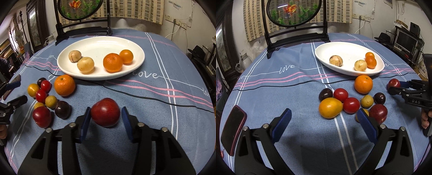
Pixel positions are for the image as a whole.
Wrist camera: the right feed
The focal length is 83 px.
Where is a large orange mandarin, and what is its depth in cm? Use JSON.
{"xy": [363, 84], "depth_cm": 16.4}
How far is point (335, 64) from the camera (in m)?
0.24
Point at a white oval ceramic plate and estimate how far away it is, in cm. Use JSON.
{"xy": [324, 53], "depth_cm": 29.9}
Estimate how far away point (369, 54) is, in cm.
26.0
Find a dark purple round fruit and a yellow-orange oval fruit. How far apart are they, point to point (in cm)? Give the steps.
Dark purple round fruit: pixel (325, 94), depth ~ 15.9 cm
Yellow-orange oval fruit: pixel (330, 107), depth ~ 12.7 cm
Gap in the image plane ~ 1.9 cm
Depth gap = 15.9 - 12.7 = 3.2 cm
Total distance = sqrt(gap in the image plane**2 + depth gap**2) = sqrt(1.9**2 + 3.2**2) = 3.7 cm
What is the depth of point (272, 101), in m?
0.17
